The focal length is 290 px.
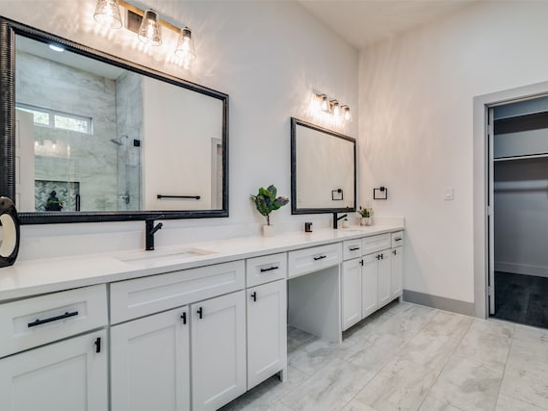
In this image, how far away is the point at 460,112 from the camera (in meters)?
2.78

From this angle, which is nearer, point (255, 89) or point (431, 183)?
point (255, 89)

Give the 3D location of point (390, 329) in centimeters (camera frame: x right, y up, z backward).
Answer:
(98, -105, -245)

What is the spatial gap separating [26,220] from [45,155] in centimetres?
31

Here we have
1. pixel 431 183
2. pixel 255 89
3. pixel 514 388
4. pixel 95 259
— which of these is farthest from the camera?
pixel 431 183

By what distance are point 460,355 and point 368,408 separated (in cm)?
96

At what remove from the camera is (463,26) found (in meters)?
2.75

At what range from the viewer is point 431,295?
295 cm

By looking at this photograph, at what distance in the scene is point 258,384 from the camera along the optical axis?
1668mm

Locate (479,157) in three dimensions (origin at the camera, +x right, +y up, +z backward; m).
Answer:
(1.90, 0.44, -2.66)

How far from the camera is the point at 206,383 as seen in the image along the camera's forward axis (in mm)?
1366

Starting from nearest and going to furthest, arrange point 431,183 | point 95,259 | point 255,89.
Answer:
point 95,259
point 255,89
point 431,183

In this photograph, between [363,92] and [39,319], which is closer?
[39,319]

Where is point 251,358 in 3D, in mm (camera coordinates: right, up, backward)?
(-117, -817, -1569)

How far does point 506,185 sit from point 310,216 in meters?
3.34

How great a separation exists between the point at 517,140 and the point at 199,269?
4.54 m

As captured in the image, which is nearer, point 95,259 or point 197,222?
point 95,259

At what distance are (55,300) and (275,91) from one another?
7.00 feet

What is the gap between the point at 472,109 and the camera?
271 centimetres

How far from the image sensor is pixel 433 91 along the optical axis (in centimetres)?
294

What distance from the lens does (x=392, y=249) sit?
2.93 metres

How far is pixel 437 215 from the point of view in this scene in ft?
9.57

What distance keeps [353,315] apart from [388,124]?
2.10 metres
